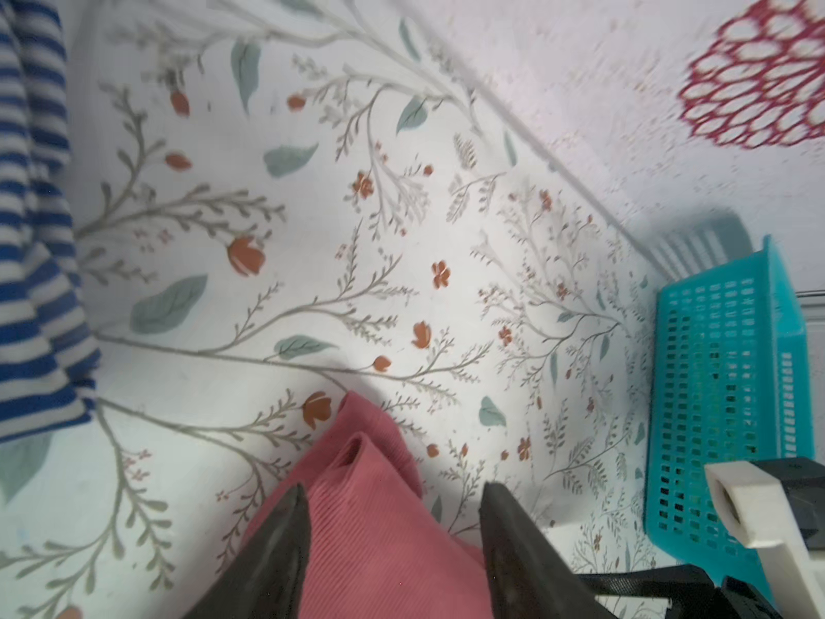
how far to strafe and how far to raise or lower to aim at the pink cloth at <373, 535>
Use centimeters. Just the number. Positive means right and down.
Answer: -0.9, 4.1
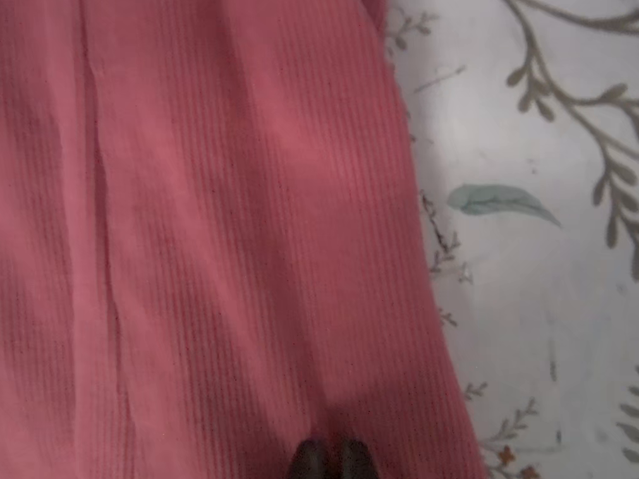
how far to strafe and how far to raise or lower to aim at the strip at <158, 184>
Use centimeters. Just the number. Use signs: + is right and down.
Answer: -3.9, -5.2
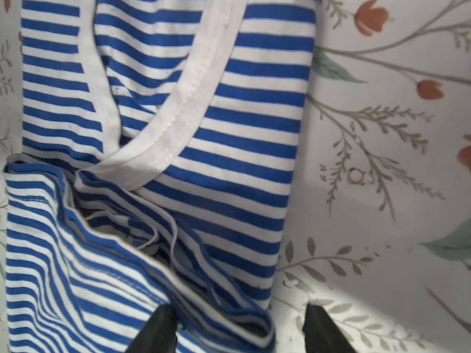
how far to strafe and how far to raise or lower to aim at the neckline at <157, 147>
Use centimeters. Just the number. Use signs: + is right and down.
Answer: -3.6, -3.9
